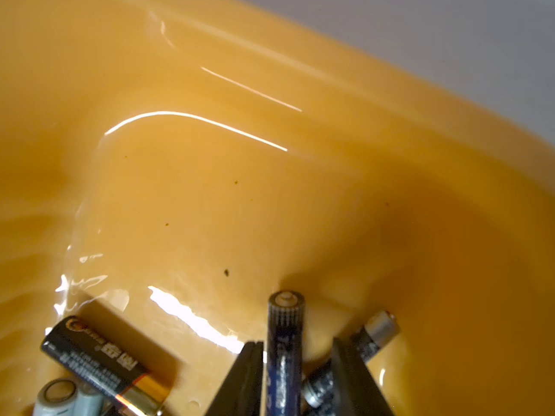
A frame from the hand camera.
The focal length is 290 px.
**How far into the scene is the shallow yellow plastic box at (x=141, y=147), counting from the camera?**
The shallow yellow plastic box at (x=141, y=147) sits 10.2 cm from the camera.

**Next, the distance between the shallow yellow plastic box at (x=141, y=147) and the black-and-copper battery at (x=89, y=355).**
The estimated distance from the black-and-copper battery at (x=89, y=355) to the shallow yellow plastic box at (x=141, y=147) is 7.5 cm.

